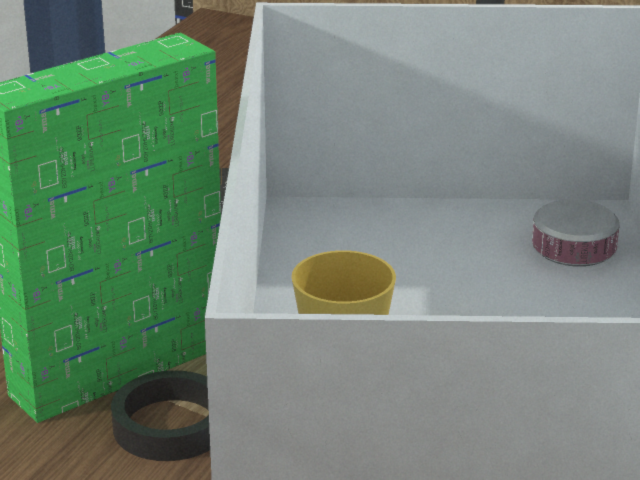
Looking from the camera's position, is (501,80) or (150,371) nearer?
(150,371)

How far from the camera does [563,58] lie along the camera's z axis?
1.636 metres

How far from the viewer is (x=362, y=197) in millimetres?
1719

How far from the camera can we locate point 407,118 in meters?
1.673

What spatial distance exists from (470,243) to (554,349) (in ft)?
1.747

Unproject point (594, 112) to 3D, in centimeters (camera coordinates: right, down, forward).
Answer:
(28.4, -13.2, 166.4)

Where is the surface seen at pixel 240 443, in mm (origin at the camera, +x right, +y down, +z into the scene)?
(-57, 145, 1149)

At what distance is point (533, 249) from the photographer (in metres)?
1.621

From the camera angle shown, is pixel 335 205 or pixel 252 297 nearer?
pixel 252 297

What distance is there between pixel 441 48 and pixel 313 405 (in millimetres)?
604

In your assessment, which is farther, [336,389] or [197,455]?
[197,455]

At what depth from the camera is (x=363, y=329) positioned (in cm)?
110.0

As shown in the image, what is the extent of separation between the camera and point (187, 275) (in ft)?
4.611

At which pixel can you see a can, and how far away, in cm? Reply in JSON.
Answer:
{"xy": [575, 232], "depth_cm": 157.9}

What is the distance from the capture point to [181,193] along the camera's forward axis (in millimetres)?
1365

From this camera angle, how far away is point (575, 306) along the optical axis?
1.525 m

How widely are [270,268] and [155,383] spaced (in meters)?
0.245

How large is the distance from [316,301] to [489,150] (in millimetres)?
396
